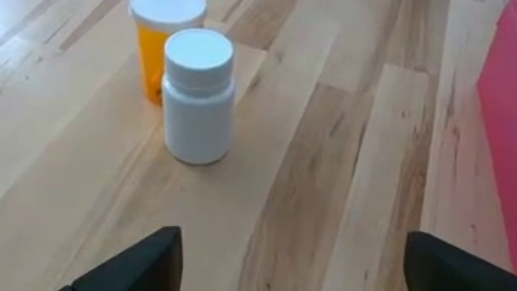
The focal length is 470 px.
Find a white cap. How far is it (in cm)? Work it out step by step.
Position in the image: (166, 3)
Edge pixels: (130, 7), (206, 7)
Apparent span = 206 - 130 = 76 px
Real span ≈ 4.4 cm
Depth = focal length × real span / apparent span = 470 × 4.4 / 76 = 27.2 cm
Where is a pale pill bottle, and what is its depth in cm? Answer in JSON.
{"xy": [199, 85], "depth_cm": 23.9}
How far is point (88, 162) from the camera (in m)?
0.28
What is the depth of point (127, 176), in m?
0.27
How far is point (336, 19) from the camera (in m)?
0.40
